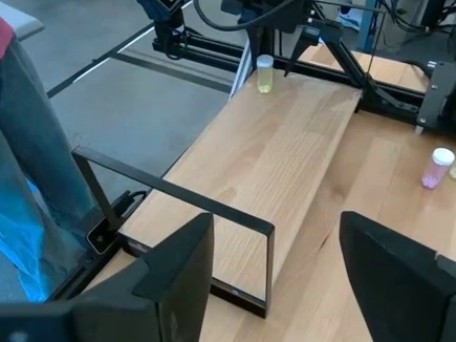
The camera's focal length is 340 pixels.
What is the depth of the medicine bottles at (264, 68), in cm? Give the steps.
Real size ≈ 6.3 cm
Endpoints: (264, 55), (264, 92)
Size in pixels = 92 − 55 = 37 px
Depth = focal length × real size / size in pixels = 340 × 6.3 / 37 = 57.9 cm
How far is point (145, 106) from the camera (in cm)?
207.4
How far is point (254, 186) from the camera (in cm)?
45.3
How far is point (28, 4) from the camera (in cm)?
319.2
